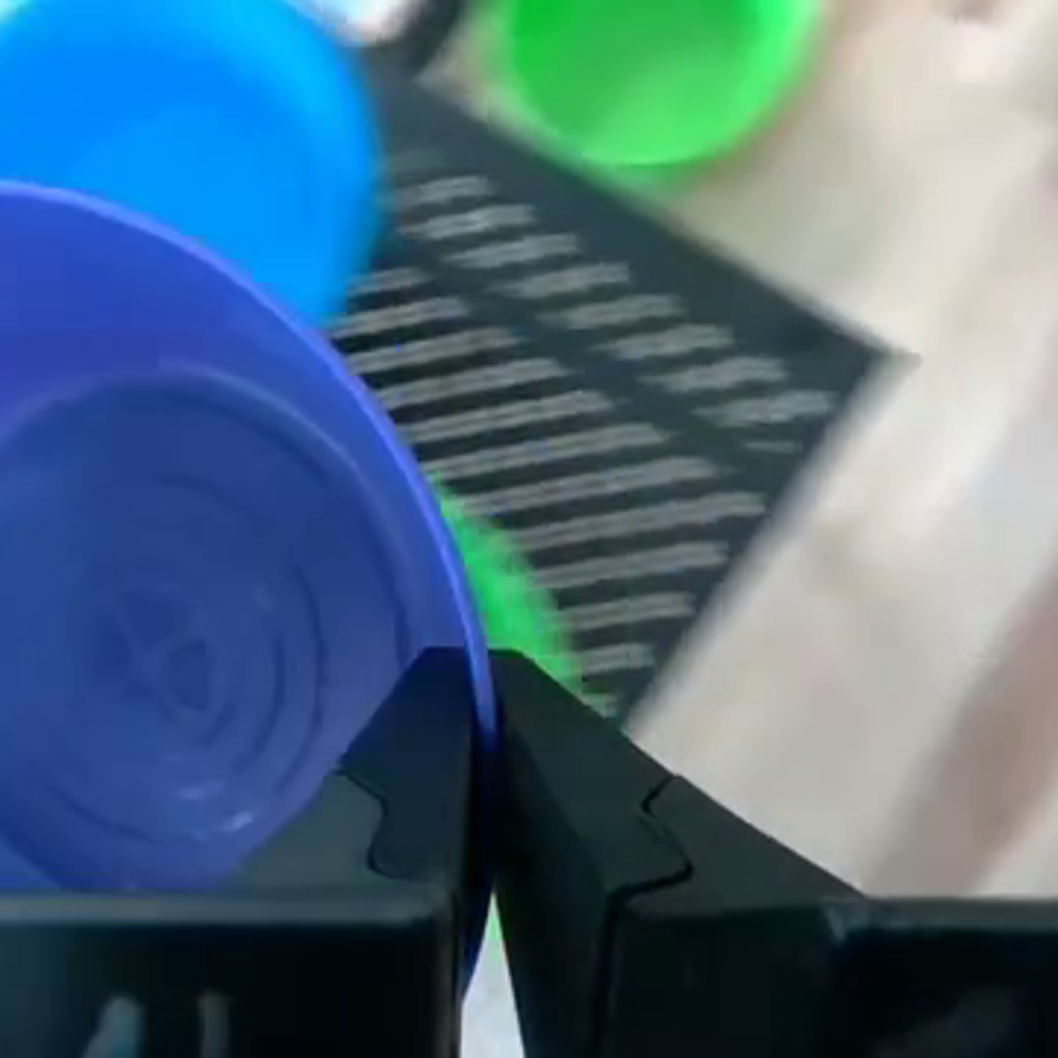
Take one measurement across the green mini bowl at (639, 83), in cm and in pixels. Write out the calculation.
Physical span ≈ 11.9 cm
Opposite edges: (495, 85), (794, 85)
Span in the image = 794 - 495 = 299 px
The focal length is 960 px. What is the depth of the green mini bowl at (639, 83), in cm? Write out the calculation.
Depth = focal length · physical span / span in the image = 960 · 11.9 / 299 = 38.2 cm
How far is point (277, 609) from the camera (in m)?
0.14
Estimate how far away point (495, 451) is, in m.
0.27
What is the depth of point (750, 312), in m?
0.26
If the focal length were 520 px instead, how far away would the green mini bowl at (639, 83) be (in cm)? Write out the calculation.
Depth = focal length · physical span / span in the image = 520 · 11.9 / 299 = 20.7 cm
